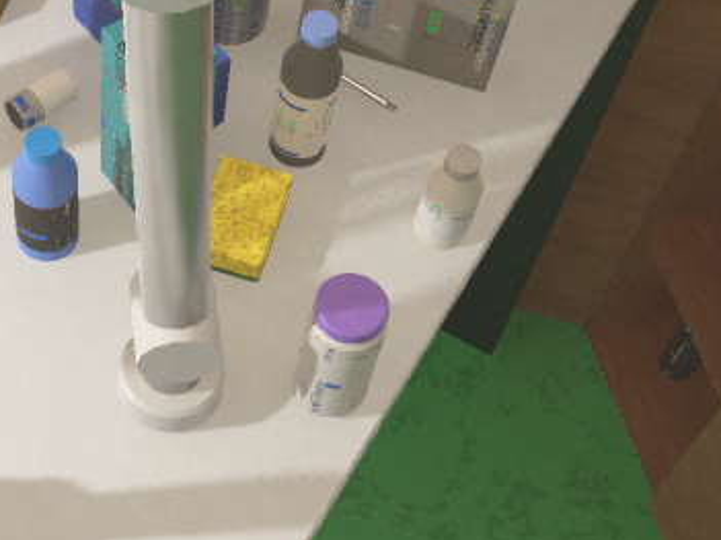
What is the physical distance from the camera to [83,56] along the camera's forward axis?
4.803 ft

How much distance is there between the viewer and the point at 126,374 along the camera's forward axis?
125.5 cm

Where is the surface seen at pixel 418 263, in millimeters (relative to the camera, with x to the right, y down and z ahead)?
(50, -5, 1395)

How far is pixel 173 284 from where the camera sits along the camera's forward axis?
43.46 inches

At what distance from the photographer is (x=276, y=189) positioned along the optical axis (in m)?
1.378

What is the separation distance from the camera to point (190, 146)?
96.9 cm

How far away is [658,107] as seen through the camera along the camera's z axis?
2.034 metres

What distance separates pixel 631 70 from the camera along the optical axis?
6.527 feet

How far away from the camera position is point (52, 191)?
125.8 cm

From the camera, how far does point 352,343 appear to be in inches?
47.03
